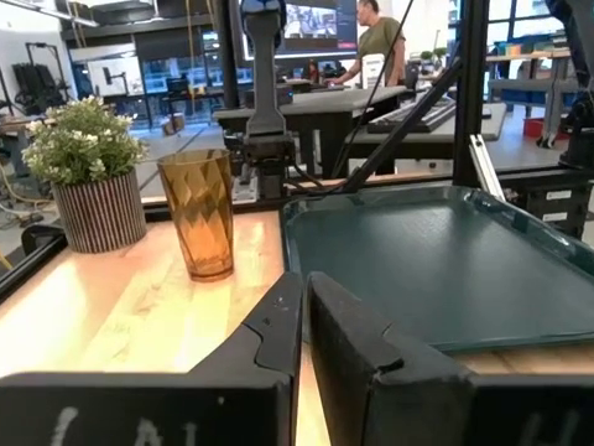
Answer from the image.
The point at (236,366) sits 60 mm from the camera.
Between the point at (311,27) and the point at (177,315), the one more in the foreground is the point at (177,315).
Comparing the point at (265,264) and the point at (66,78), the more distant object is the point at (66,78).
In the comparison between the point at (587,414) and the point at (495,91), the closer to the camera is the point at (587,414).
